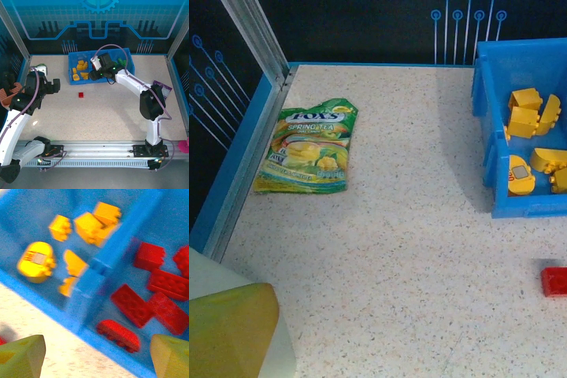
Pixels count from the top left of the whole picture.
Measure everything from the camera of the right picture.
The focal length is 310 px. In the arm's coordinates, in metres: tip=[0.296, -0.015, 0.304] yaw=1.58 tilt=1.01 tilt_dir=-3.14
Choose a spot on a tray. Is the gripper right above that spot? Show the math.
Tray: at (549, 206)
Spot straight below the gripper: (427, 352)
Offset right in the image: about 0.149 m
Offset up in the image: about 0.158 m
Image right, in the arm's axes = (cos(yaw), sin(yaw)) = (cos(1.58), sin(1.58)) = (-0.009, 1.000)
Image up, in the arm's axes = (-sin(yaw), cos(yaw)) = (-1.000, -0.009)
Move = offset right * image right + offset up * image up = 0.149 * (-0.009, 1.000) + 0.158 * (-1.000, -0.009) = (-0.159, 0.148) m
New position = tip + move = (0.296, -0.015) + (-0.159, 0.148) = (0.137, 0.133) m
Length of the move = sqrt((-0.159)^2 + 0.148^2) = 0.217 m
Lined up (within 0.02 m)? 0.217 >= 0.02, so no
